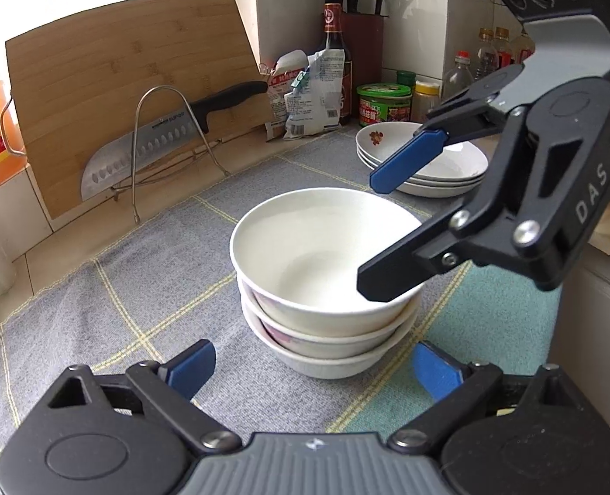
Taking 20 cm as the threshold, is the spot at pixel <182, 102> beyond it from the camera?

yes

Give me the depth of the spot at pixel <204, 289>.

27.3 cm

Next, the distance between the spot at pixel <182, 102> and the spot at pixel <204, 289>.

25.7 cm

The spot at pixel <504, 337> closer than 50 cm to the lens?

yes

